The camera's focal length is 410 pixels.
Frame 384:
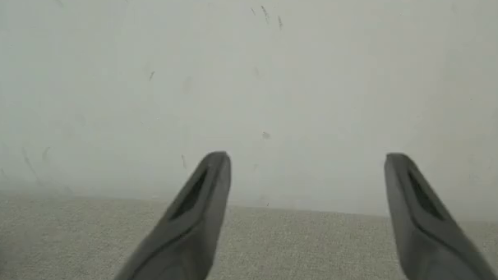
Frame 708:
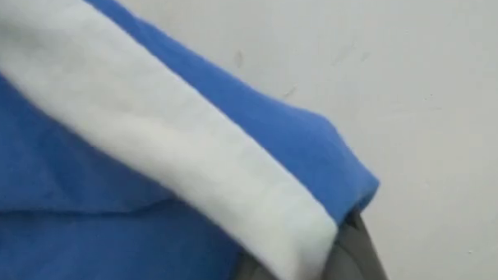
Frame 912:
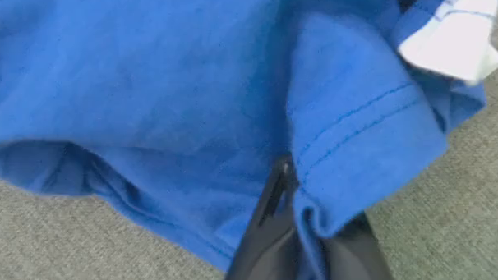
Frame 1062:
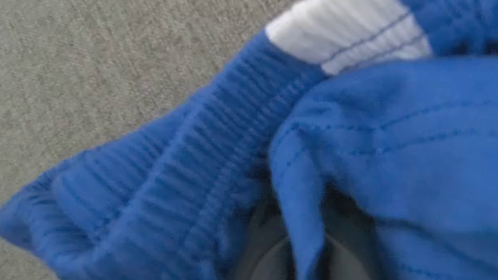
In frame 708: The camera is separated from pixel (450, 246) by 0.363 meters.
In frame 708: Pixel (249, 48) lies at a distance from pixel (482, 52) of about 0.211 meters.
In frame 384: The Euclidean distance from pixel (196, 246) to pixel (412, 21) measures 0.428 meters.
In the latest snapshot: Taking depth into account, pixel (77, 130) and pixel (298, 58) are 0.078 meters apart.
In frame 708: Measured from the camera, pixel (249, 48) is 0.396 meters away.
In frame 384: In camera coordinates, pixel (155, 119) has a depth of 0.579 meters.
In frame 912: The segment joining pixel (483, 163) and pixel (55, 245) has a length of 0.144 meters.
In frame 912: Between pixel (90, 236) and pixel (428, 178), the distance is 0.112 meters.
